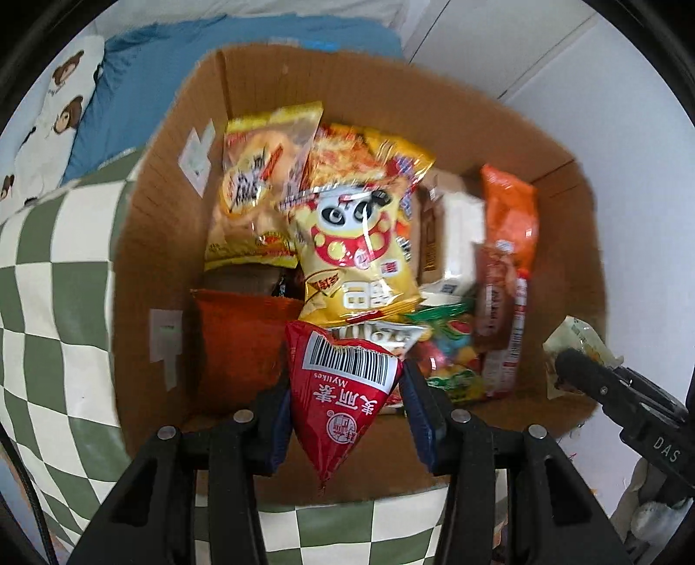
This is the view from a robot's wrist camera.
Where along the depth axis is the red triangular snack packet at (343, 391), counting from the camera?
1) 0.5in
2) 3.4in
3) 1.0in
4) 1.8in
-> 2
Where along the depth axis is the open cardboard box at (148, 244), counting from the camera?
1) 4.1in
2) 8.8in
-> 1
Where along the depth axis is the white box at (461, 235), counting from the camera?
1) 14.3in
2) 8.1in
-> 2
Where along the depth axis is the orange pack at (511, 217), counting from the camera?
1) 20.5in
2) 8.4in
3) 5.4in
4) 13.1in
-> 2
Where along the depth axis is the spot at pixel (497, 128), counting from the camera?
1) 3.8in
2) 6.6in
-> 2
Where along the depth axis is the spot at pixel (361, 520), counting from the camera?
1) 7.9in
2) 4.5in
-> 1
